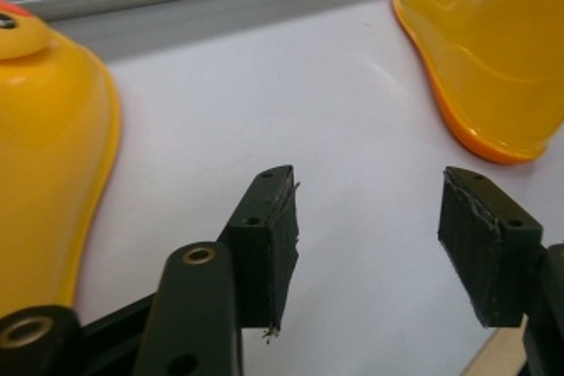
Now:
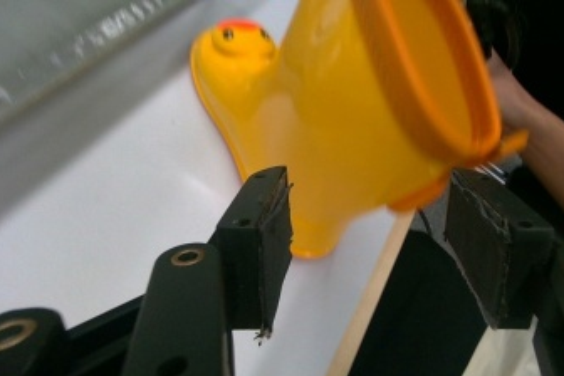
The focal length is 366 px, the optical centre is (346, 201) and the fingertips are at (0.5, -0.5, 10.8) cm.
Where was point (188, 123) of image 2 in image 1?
[380, 26]
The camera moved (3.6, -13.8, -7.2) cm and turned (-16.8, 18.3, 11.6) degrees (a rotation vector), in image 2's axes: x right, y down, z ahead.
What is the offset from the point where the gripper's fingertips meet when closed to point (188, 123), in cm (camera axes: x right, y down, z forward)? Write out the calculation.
Same point in image 1: (380, 26)
Lens distortion: small
With the camera's turn undone = (380, 26) rotated by (16.8, -18.3, -11.6) degrees = (196, -136)
Parallax in y = -136 − 123 = -259 px
Pixels from centre = -136 − 201 = -337 px
Depth = (focal length × move down − pixels from centre × move ahead) ÷ parallax = (366 × (-13.8) − (-337) × (-7.2)) ÷ (-259) = (-5050.8 − 2426.4) ÷ (-259) = -7477.2 ÷ (-259) = 28.9 cm
Right of the camera = (x − centre x) × depth ÷ focal length = (188 − 346) × 28.9 ÷ 366 = -12.5 cm
Down from the camera = (y − centre y) × depth ÷ focal length = (123 − 201) × 28.9 ÷ 366 = -6.2 cm
Offset = (right, down, depth) − fingertips = (-12.5, -6.2, 28.9) − (0.5, -0.5, 10.8) = (-13.0, -5.7, 18.1) cm
Would the fingertips close on that exact spot? no
